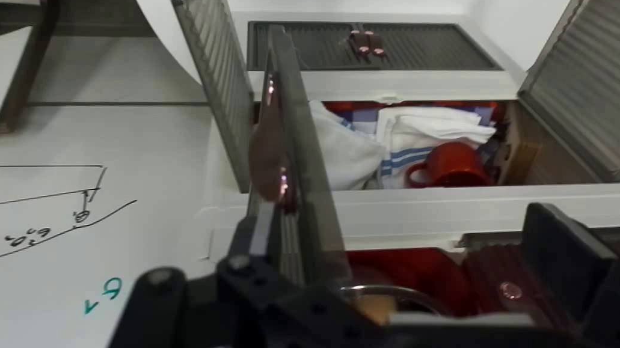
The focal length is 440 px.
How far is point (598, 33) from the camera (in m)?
0.496
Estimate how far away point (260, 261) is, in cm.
11.7
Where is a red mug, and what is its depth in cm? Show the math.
Location: (453, 168)
Opposite edges: (413, 165), (482, 163)
Apparent size = sqrt((482 - 413)^2 + (165 - 163)^2) = 69 px
Actual size: about 9.4 cm
Distance from the camera = focal length * actual size / apparent size = 440 * 9.4 / 69 = 59.9 cm
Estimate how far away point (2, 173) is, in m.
0.880
